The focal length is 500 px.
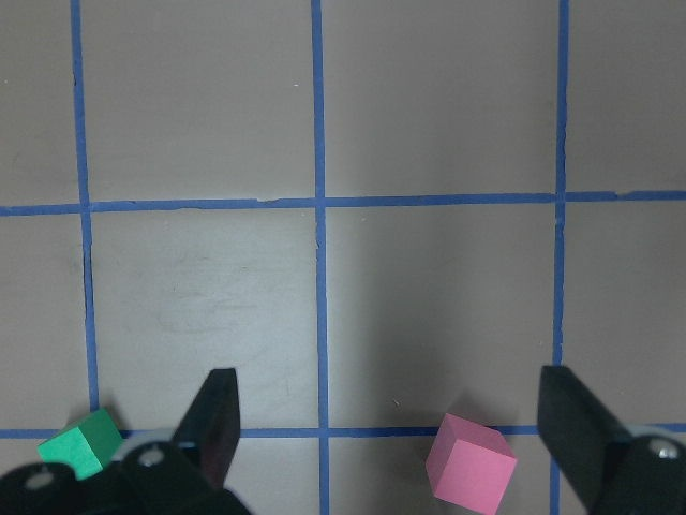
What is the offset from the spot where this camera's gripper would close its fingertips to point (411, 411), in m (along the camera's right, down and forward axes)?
(0.050, 0.122, 0.360)

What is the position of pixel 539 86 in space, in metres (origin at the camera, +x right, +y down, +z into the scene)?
(0.184, -0.166, 0.491)

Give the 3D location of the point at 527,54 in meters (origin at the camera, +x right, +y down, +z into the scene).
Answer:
(0.172, -0.197, 0.489)

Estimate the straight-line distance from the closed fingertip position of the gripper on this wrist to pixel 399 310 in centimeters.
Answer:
35.4

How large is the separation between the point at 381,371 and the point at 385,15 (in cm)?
35.4

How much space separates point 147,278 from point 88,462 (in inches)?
7.22

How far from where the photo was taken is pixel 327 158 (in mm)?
500

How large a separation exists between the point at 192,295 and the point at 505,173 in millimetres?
339

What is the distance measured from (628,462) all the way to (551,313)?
0.441 m

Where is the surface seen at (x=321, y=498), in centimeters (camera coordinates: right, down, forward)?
(-3.2, 25.5, 52.8)

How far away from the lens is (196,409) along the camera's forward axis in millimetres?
119

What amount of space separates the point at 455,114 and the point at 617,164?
0.170 metres

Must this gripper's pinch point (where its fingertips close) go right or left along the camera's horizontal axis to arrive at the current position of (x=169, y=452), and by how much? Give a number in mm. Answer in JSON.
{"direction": "left", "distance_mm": 48}

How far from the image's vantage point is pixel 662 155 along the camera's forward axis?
495 mm

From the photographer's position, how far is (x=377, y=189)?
0.502 meters

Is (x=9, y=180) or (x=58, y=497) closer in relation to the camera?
(x=58, y=497)

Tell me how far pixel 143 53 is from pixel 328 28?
0.185 meters

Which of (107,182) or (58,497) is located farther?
(107,182)

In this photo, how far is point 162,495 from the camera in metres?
0.086

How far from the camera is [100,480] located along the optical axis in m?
0.101

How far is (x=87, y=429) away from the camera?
487 millimetres

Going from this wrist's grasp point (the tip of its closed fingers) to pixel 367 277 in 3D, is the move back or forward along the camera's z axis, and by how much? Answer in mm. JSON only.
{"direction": "forward", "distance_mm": 350}

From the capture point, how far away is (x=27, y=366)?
1.711 feet

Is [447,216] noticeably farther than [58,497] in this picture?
Yes

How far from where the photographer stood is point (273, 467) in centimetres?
52.6
